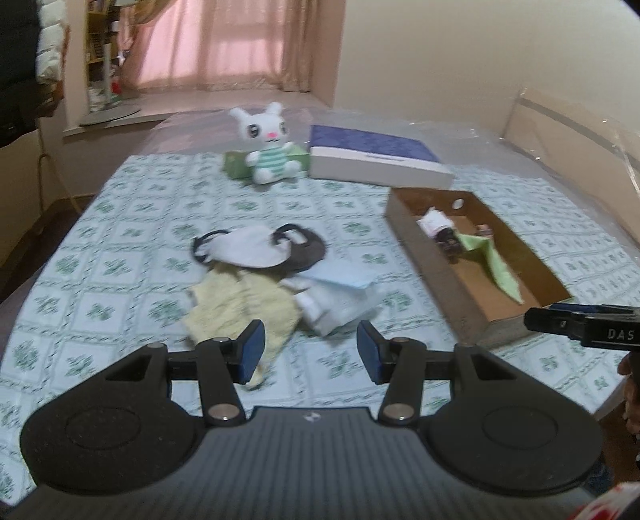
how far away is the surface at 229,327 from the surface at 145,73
~218.4 centimeters
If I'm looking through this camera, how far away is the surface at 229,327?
~29.5 centimeters
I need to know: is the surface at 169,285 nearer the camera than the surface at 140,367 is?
No
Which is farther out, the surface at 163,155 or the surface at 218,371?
The surface at 163,155
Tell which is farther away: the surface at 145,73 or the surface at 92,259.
The surface at 145,73
